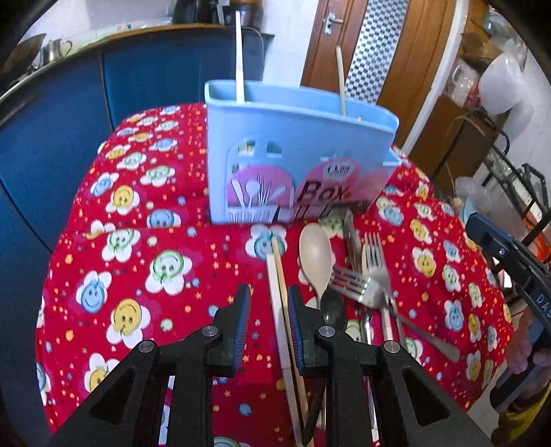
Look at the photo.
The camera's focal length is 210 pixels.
Q: So how far is the pale spoon @ (316, 254) from the red flowered tablecloth @ (131, 248)?
A. 16.0 centimetres
B. 34.9 centimetres
A: A.
Q: So how far is the blue utensil box @ (295, 161) from pixel (394, 187)?
A. 45.1 centimetres
B. 162.4 centimetres
C. 23.7 centimetres
D. 85.5 centimetres
A: C.
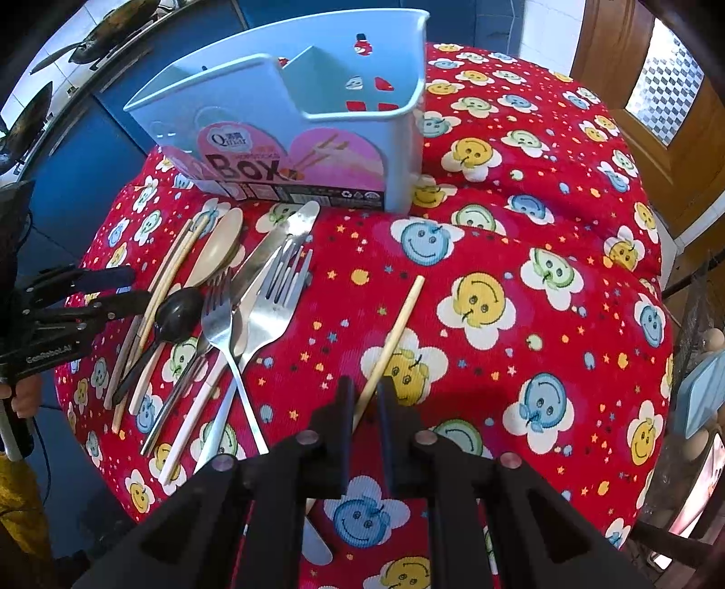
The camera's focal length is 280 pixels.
Q: So how far is the red cloth @ (520, 226) from the knife @ (290, 231)?
A. 14.3 centimetres
B. 27.7 centimetres
A: A.
Q: So how far is the light blue utensil box @ (271, 99) from the lone bamboo chopstick @ (399, 326)?
A. 5.7 centimetres
B. 25.3 centimetres
C. 12.0 centimetres
A: C.
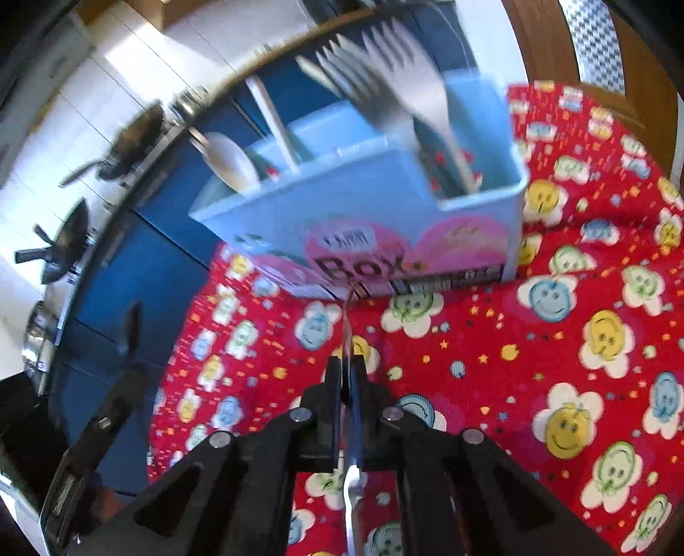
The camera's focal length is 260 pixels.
Q: So how far is pixel (156, 384) from pixel (190, 252)?
A. 86.5 centimetres
B. 274.0 centimetres
C. 154.0 centimetres
D. 48.6 centimetres
A: D.
Q: So how far is pixel (136, 181) from the white spoon @ (231, 163)?
A. 25.9 centimetres
B. 53.9 centimetres
A: B.
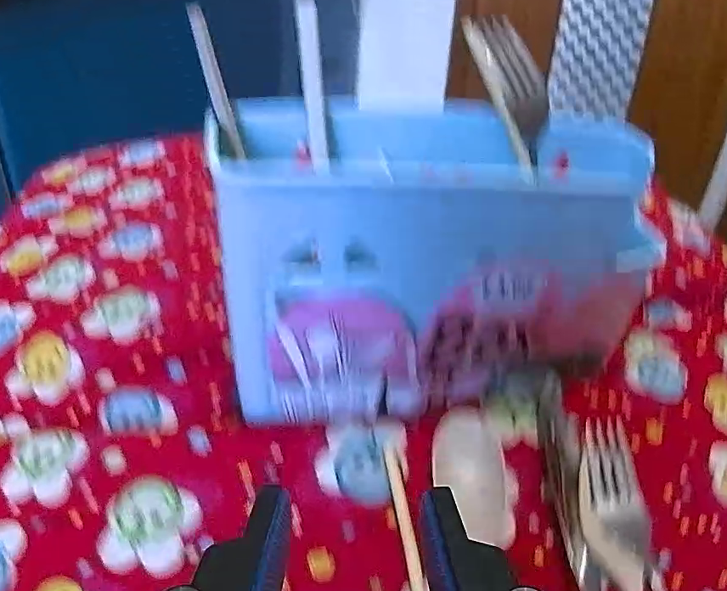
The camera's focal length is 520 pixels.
Q: So how far is pixel (677, 491) from the pale spoon @ (475, 472)?
A. 9.5 centimetres
B. 17.8 centimetres
A: A.
Q: So how far is the light-blue utensil box @ (424, 260) from the knife @ (560, 464)?
A. 2.2 centimetres
B. 10.1 centimetres
C. 4.7 centimetres
A: B.
